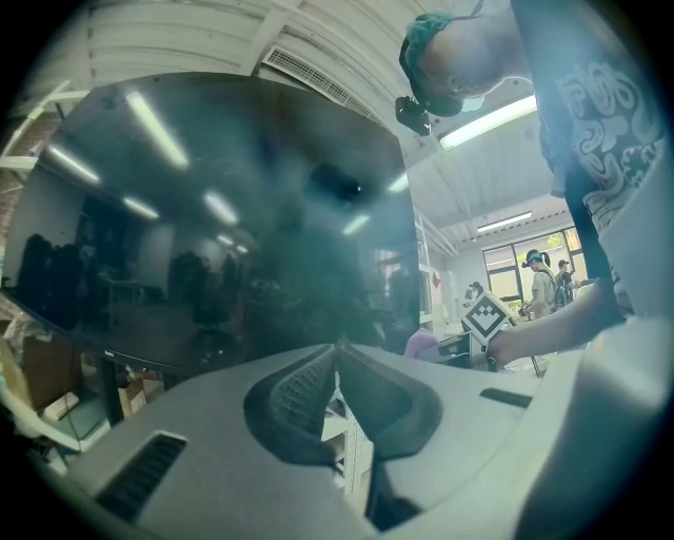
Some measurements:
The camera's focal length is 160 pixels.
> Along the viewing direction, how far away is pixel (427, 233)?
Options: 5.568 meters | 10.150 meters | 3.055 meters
3.055 meters
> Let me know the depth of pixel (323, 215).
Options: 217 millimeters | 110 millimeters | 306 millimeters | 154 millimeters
306 millimeters
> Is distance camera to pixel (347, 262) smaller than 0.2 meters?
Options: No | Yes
No
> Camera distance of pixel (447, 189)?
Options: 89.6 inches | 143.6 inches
89.6 inches
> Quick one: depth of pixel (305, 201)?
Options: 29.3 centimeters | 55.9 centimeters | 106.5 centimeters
29.3 centimeters
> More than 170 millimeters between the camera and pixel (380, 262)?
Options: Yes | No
Yes
